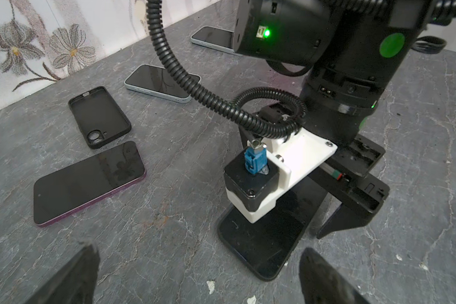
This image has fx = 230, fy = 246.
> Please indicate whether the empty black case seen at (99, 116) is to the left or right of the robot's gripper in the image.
Left
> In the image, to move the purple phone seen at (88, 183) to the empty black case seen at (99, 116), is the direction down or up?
Up
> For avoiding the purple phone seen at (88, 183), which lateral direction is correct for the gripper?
Right
